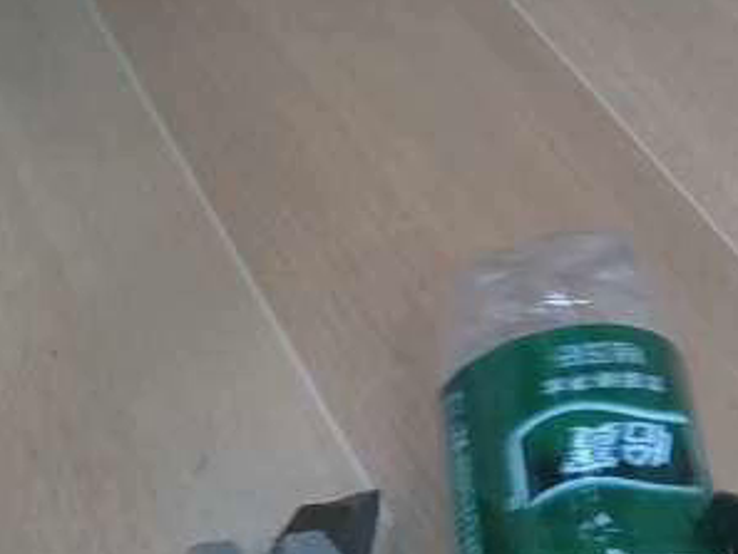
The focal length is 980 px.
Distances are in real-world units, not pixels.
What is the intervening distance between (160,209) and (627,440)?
17.5 centimetres

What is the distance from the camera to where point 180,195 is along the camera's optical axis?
0.313m

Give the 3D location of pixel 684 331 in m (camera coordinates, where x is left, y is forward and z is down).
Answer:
(-0.095, 0.285, 0.017)

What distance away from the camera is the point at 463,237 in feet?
0.998

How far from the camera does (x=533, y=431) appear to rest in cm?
19.2

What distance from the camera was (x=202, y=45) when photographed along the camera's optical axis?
1.157 feet

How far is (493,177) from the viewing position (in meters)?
0.319

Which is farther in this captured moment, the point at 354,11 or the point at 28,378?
the point at 354,11

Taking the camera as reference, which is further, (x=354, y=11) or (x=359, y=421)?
(x=354, y=11)

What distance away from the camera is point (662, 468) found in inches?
7.24

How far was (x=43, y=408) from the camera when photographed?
10.63 inches

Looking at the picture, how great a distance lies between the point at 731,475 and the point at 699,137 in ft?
0.420

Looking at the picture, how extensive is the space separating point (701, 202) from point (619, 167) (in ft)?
0.098

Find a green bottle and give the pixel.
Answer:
[565,418]

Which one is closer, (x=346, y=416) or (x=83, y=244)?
(x=346, y=416)

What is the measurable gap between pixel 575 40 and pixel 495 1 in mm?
35

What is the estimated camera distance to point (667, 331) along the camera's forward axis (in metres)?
0.284

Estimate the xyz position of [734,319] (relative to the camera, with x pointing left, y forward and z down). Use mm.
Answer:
(-112, 287, 13)
